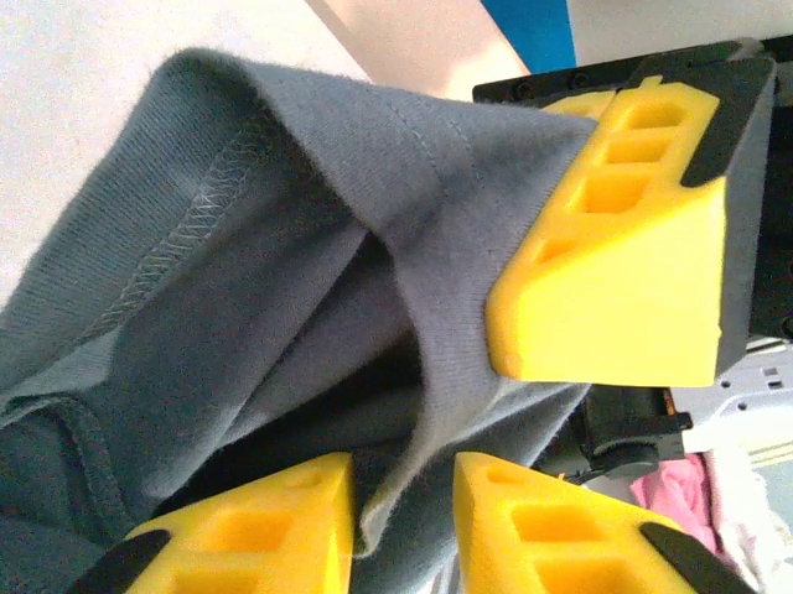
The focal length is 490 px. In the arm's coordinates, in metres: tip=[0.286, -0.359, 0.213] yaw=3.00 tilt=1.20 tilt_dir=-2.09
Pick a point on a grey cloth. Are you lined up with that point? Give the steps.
Grey cloth: at (270, 260)
Spot straight below the gripper: (113, 557)
Offset right in the image ~ -0.035 m, ignoring height (the point only appears right of the landing spot because of the viewpoint)
Offset up in the image ~ 0.033 m
Image right, in the arm's axes = (cos(yaw), sin(yaw)) = (cos(3.00), sin(3.00)) = (-0.990, 0.141)
Image up, in the arm's axes = (-sin(yaw), cos(yaw)) = (-0.141, -0.990)
Move = offset right * image right + offset up * image up = -0.035 * (-0.990, 0.141) + 0.033 * (-0.141, -0.990) = (0.030, -0.038) m
Goal = tip + move = (0.286, -0.359) + (0.030, -0.038) = (0.316, -0.397) m
Distance to move = sqrt(0.030**2 + (-0.038)**2) = 0.048 m
Lined up (within 0.02 m)? 0.048 >= 0.02, so no
